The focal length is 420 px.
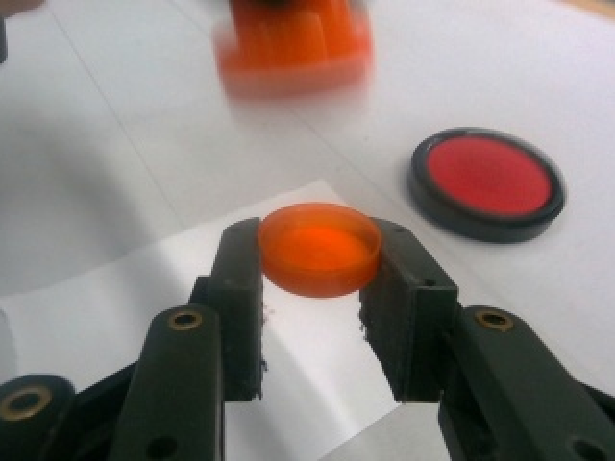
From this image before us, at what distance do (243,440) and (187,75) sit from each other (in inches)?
8.88

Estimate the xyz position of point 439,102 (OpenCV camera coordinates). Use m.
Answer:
(0.080, -0.079, 0.263)

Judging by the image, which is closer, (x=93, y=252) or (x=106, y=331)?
(x=106, y=331)

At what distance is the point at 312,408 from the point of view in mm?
136

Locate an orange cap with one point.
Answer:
[318,248]

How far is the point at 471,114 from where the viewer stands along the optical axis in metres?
0.256

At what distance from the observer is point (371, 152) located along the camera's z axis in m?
0.226

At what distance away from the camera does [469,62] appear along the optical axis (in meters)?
0.299

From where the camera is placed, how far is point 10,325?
146 millimetres

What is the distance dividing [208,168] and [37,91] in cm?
13.5

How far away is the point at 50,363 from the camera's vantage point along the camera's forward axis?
0.138 metres

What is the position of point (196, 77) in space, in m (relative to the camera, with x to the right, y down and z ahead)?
(-0.072, -0.100, 0.268)

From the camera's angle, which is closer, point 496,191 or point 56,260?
point 56,260

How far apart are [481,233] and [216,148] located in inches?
5.36

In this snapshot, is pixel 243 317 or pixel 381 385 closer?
pixel 243 317

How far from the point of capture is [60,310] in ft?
0.498

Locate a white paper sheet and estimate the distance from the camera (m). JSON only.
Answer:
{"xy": [120, 289], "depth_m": 0.160}

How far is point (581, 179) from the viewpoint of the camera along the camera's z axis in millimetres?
221
